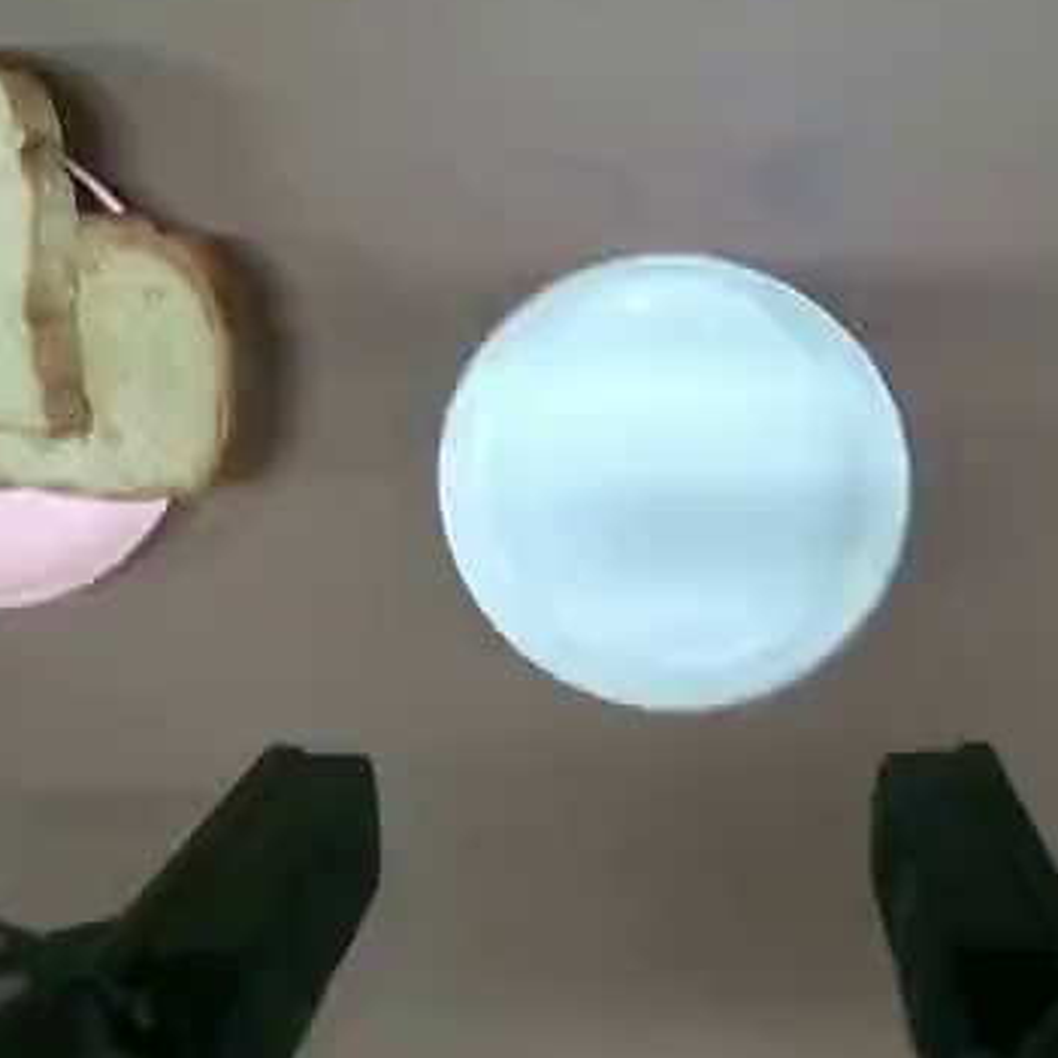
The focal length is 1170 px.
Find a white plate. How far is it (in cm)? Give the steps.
Location: (675, 479)
Edges: (439, 483), (908, 483)
Span in pixels = 908 - 439 = 469 px
True span ≈ 18.8 cm
Distance from the camera = focal length * true span / span in pixels = 1170 * 18.8 / 469 = 46.9 cm
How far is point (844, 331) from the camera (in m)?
0.46
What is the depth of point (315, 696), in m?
0.51
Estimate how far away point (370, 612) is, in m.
0.50
